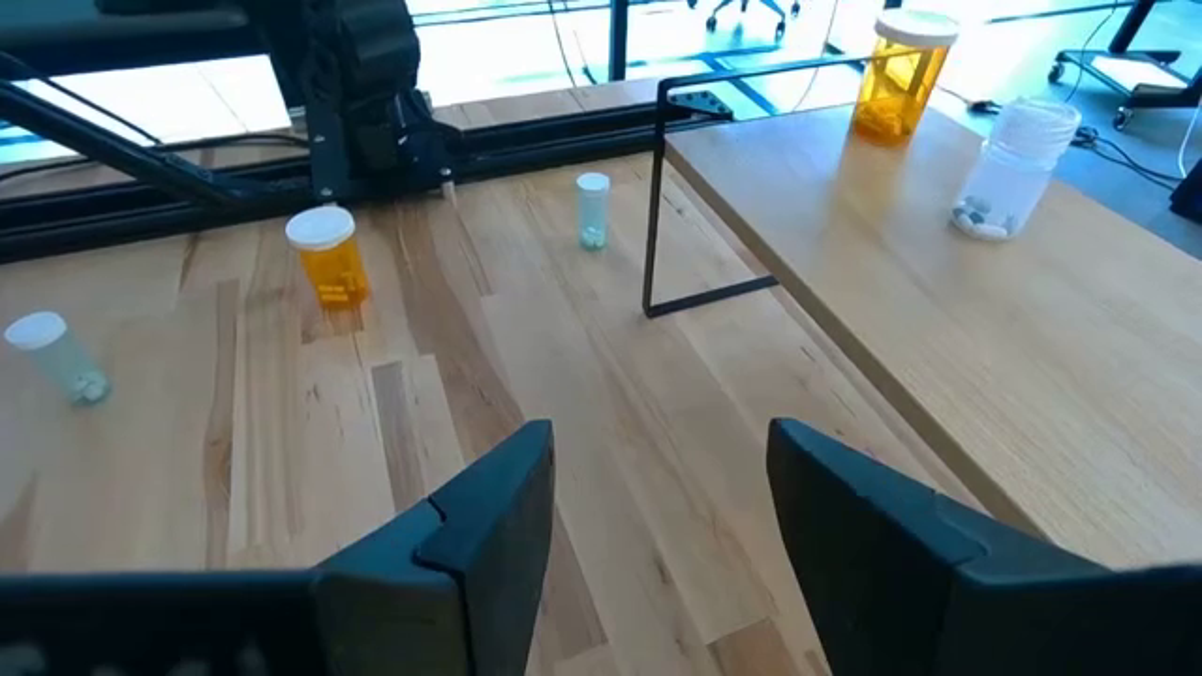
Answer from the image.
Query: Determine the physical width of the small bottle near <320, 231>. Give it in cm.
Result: Something like 3.9 cm.
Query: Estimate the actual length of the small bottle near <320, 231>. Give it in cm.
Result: I'd say 7.4 cm.
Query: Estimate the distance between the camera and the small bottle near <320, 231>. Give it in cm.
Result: Roughly 42.5 cm from the viewpoint.
